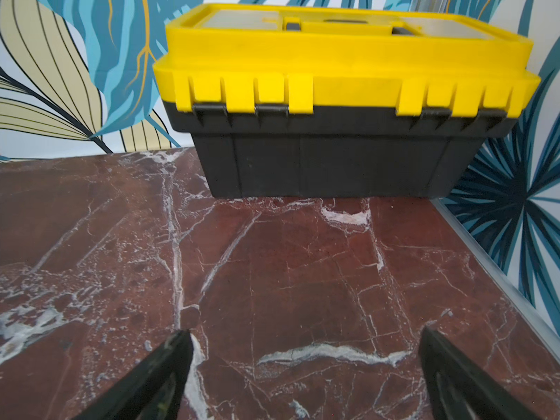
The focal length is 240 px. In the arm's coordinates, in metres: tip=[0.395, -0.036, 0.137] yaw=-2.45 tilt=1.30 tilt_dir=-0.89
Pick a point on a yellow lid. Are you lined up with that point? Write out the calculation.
Yellow lid: pixel (301, 57)
Going straight down, the gripper lands at: (299, 408)
Offset right in the image ≈ -0.006 m
Offset up in the image ≈ 0.189 m
Image right, in the arm's axes = (cos(yaw), sin(yaw)) = (cos(-2.45), sin(-2.45)) = (-0.770, -0.638)
Image up, in the arm's axes = (-sin(yaw), cos(yaw)) = (0.638, -0.770)
Move = offset right × image right + offset up × image up = -0.006 × (-0.770, -0.638) + 0.189 × (0.638, -0.770) = (0.125, -0.142) m
Goal = tip + move = (0.395, -0.036) + (0.125, -0.142) = (0.520, -0.178) m
Length of the move = √(0.125² + (-0.142)²) = 0.189 m
Lined up (within 0.02 m)? 0.189 ≥ 0.02, so no
